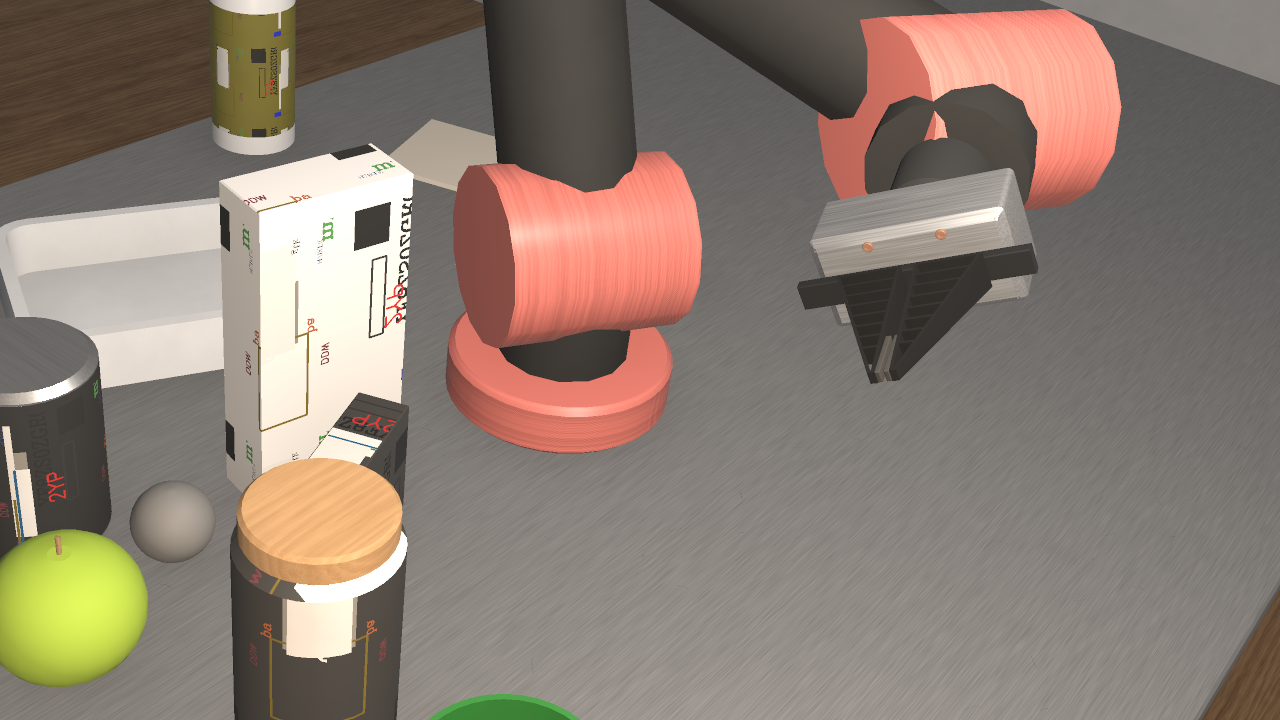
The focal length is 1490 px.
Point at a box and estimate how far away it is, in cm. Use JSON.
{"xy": [310, 300], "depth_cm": 76.6}
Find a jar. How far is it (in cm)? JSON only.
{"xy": [317, 594], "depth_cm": 60.4}
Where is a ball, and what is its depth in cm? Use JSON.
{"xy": [172, 521], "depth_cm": 75.7}
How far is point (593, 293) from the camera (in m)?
0.855
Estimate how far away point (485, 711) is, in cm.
62.7
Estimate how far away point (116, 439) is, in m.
0.858
